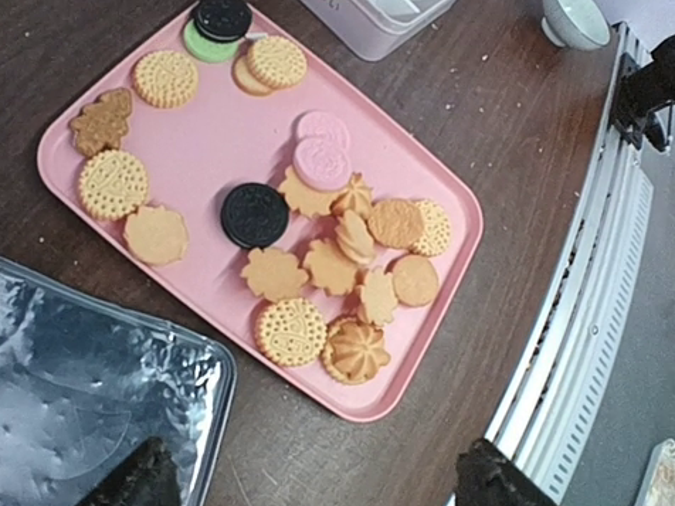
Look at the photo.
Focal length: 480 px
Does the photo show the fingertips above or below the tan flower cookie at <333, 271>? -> below
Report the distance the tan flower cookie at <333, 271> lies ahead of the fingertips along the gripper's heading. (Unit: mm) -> 216
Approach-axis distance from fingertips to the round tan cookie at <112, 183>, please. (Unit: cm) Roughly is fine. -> 21
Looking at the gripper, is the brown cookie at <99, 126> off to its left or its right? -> left
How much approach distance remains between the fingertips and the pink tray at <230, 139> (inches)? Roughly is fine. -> 11
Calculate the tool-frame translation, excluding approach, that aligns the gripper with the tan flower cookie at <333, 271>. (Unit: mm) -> 10 to the right and 79 down
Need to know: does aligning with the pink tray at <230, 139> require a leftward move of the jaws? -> yes
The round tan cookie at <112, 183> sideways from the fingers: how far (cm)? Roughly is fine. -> 13 to the left
